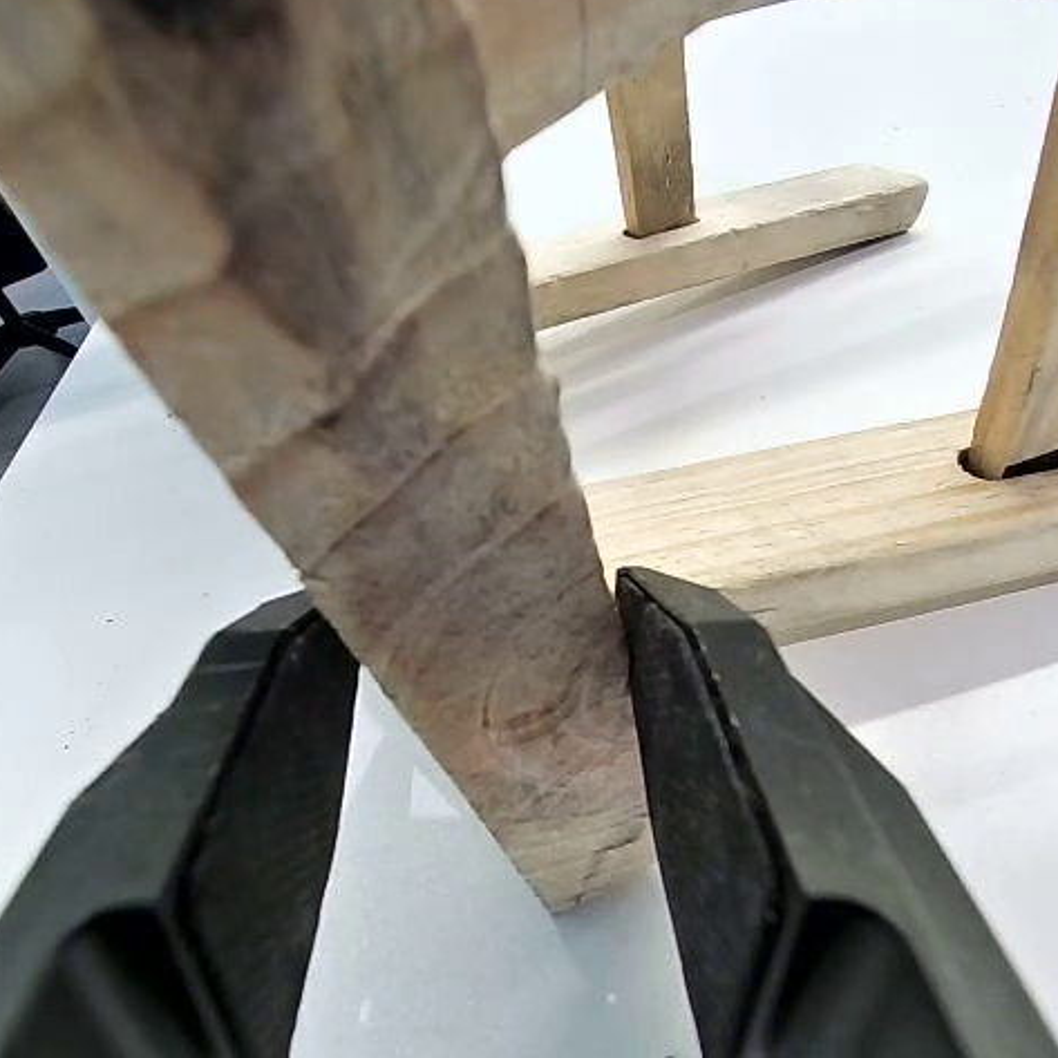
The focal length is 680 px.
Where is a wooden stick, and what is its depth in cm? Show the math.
Pixel: (652, 97)
Endpoints: (614, 143), (690, 137)
Apparent span = sqrt((690 - 614)^2 + (143 - 137)^2) = 76 px
Actual span ≈ 2.6 cm
Distance = focal length * actual span / apparent span = 680 * 2.6 / 76 = 23.3 cm
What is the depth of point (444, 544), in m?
0.071
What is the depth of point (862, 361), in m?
0.215
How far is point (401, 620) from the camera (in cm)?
7.3
